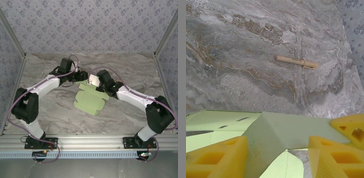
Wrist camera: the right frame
- Verify: the thin tan stick @ (296, 62) has smaller depth from the camera than the spot at pixel (329, 71).
a: No b: Yes
- b
- Work out how far the spot at pixel (299, 71) is from the camera's viewpoint.
a: 23.0 cm b: 35.1 cm
- b
- Estimate depth: the spot at pixel (225, 11).
a: 10.2 cm b: 16.1 cm c: 25.3 cm d: 39.9 cm
- c
- Which has more distance from the camera: the spot at pixel (242, 152) or the spot at pixel (188, 98)?
a: the spot at pixel (242, 152) b: the spot at pixel (188, 98)
- b
